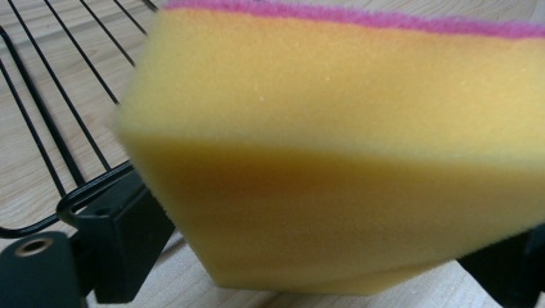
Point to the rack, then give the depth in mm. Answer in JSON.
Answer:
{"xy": [57, 128], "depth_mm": 163}

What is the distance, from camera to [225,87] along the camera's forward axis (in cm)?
3.8

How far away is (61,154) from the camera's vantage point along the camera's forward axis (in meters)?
0.154

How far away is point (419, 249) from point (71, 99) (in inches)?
8.11

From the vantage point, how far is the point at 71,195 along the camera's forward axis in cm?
9.3

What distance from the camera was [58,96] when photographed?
177mm

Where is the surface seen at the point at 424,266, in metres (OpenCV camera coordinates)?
(0.037, 0.027, 0.067)

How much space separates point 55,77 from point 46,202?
0.094 m

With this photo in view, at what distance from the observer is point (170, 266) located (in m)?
0.126

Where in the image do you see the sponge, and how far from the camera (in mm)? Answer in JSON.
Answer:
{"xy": [334, 146], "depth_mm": 36}

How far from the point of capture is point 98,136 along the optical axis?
16.3 cm

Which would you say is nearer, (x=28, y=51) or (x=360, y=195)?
(x=360, y=195)

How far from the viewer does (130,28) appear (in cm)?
21.9

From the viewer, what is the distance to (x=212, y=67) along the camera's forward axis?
40mm

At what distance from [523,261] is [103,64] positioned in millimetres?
237

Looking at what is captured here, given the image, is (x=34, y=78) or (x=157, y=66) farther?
(x=34, y=78)

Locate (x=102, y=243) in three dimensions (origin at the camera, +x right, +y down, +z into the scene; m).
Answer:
(-0.038, 0.020, 0.062)

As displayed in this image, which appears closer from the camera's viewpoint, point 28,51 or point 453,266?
point 453,266
